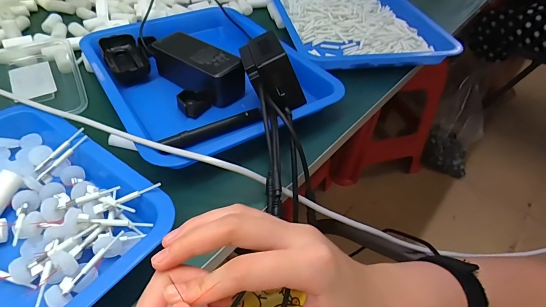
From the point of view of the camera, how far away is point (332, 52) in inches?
21.35

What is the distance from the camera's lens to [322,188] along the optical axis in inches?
49.96

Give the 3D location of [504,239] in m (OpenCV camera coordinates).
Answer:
(0.860, 0.320, 1.264)

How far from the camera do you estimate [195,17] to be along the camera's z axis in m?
0.546

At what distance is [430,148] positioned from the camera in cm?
137.2

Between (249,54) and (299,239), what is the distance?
0.256 metres

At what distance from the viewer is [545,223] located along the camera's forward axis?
4.304 feet

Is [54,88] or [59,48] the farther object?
[59,48]

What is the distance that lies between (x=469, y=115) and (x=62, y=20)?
1.403 m

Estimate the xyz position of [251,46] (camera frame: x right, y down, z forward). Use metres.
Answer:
(-0.026, -0.127, 0.387)

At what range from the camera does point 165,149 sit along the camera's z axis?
1.038ft

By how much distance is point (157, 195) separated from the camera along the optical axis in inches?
11.08

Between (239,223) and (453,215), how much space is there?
53.22 inches

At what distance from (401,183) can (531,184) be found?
48.0 centimetres

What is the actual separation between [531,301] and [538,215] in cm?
134.1

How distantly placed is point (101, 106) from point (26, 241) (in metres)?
0.203

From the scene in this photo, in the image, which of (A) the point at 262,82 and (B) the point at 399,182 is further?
(B) the point at 399,182

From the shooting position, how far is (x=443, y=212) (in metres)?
1.318

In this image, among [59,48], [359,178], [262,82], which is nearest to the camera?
[262,82]

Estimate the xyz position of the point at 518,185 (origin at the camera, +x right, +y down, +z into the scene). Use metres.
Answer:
(0.969, 0.126, 1.341)

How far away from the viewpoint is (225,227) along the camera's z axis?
0.182 m

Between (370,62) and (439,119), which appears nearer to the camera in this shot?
(370,62)

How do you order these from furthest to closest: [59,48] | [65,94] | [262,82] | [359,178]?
[359,178]
[59,48]
[65,94]
[262,82]
